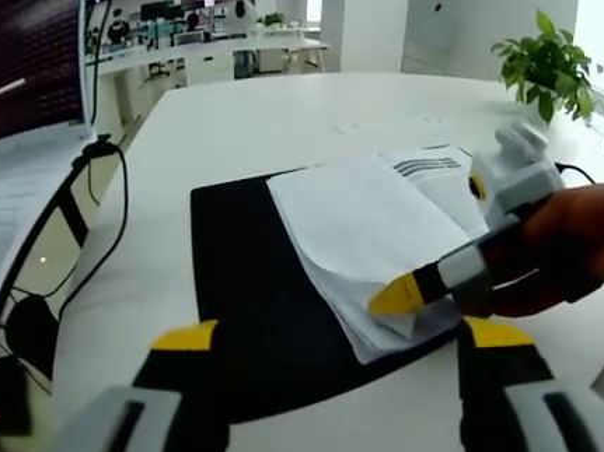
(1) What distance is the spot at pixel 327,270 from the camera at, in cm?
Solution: Roughly 29.1 centimetres.
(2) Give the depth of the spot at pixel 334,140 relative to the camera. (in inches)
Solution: Roughly 20.9 inches.
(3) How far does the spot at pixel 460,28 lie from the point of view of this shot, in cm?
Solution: Roughly 226.0 centimetres.
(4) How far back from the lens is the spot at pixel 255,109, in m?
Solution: Roughly 0.686 metres.
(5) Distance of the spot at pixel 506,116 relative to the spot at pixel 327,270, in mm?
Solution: Roughly 837 millimetres.
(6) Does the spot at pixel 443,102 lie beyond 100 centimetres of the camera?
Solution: No.
